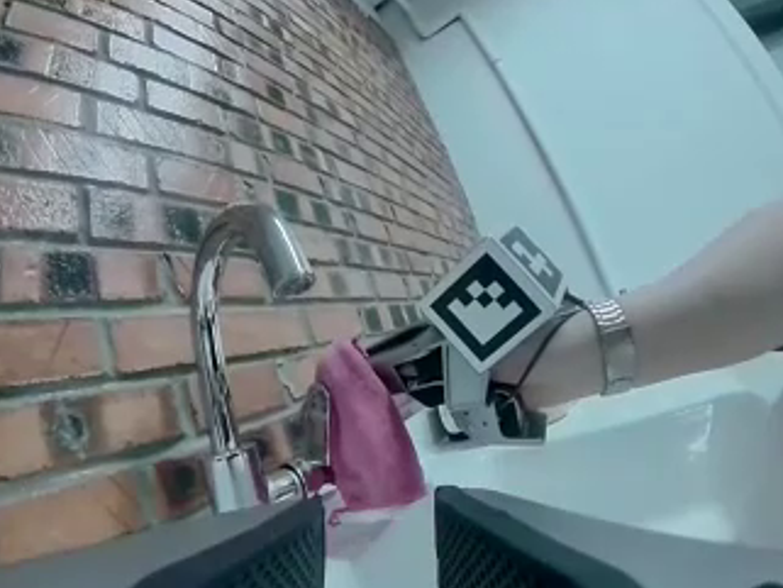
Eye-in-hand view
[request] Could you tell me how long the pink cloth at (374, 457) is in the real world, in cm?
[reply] 13.3
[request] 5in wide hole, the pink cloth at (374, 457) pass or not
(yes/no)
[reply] yes
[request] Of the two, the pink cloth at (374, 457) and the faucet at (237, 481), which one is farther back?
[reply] pink cloth
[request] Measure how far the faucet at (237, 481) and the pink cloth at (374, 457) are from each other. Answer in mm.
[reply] 105
